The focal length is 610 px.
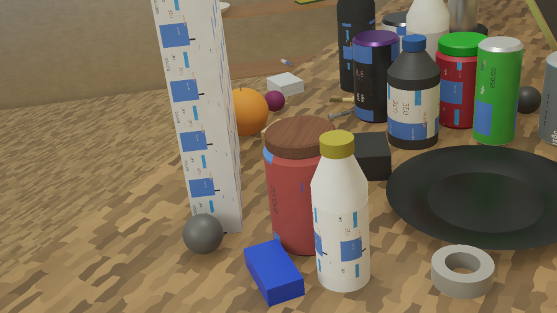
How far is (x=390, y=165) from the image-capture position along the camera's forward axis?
28.66 inches

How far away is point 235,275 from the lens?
23.86 inches

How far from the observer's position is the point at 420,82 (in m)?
0.754

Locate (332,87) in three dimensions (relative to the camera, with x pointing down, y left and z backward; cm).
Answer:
(-11.7, -9.2, -101.9)

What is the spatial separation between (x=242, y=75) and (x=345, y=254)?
1.877 m

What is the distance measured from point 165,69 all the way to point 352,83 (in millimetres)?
467

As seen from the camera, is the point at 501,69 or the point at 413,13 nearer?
the point at 501,69

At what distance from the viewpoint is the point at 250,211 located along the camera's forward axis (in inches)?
27.81

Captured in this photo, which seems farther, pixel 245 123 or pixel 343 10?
pixel 343 10

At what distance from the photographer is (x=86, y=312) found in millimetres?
578

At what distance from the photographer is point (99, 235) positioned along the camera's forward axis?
69.2cm

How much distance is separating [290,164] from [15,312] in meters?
0.303

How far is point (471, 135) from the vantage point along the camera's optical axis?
820mm

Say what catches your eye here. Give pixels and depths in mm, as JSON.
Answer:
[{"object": "jar", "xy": [293, 179], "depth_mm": 573}, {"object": "ball", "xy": [275, 100], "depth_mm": 930}, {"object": "can", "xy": [497, 90], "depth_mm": 747}, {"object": "bottle", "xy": [413, 97], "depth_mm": 763}]

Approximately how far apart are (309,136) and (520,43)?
330mm

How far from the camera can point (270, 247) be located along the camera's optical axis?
60.8 centimetres

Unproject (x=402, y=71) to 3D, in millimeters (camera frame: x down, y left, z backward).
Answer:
(-107, -156, -760)

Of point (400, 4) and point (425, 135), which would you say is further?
point (400, 4)
